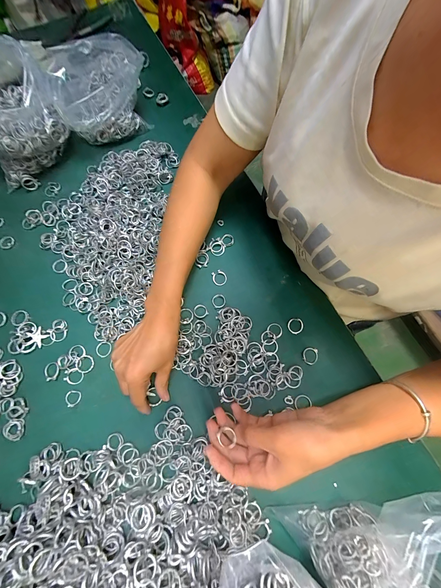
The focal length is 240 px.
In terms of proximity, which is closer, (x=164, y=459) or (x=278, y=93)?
(x=278, y=93)

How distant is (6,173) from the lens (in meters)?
0.420

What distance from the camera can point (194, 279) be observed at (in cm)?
37.3

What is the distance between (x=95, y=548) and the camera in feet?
0.817

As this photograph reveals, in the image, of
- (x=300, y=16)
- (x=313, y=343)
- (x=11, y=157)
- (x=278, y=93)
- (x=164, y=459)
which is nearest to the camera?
(x=300, y=16)

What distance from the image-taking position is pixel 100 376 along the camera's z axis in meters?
0.331

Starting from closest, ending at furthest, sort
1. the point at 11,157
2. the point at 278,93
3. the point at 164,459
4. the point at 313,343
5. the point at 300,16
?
1. the point at 300,16
2. the point at 278,93
3. the point at 164,459
4. the point at 313,343
5. the point at 11,157

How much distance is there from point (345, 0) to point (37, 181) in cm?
49.1

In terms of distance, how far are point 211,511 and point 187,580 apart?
6.5cm

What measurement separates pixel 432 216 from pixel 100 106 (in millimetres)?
508

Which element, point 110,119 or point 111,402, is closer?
point 111,402

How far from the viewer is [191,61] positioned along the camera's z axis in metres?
1.498

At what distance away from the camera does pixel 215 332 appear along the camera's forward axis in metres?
0.343

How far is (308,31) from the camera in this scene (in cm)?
17.8

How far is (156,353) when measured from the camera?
275 millimetres

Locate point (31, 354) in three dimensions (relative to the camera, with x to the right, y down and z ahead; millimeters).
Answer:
(-267, 85, 340)

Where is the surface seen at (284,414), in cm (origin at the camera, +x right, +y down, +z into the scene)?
(7.1, 13.4, 26.7)

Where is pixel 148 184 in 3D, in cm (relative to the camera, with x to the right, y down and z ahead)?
(-12.7, -19.2, 42.0)

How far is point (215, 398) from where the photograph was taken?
320mm

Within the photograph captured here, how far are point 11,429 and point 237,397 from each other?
29.4cm

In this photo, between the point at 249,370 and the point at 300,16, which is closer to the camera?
the point at 300,16

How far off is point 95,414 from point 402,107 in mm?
434

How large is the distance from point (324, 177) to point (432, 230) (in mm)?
94
